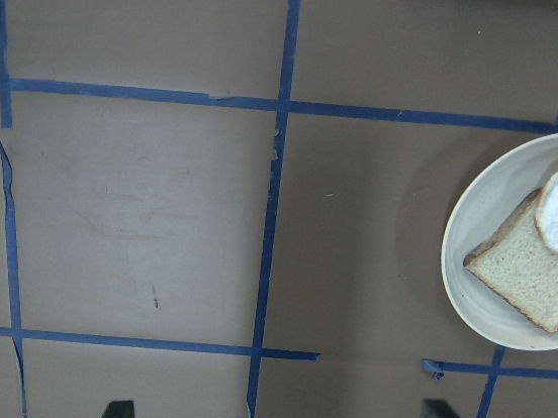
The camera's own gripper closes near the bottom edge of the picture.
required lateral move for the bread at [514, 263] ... right
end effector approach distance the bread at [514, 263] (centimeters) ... 26.3
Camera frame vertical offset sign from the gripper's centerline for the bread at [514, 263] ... up
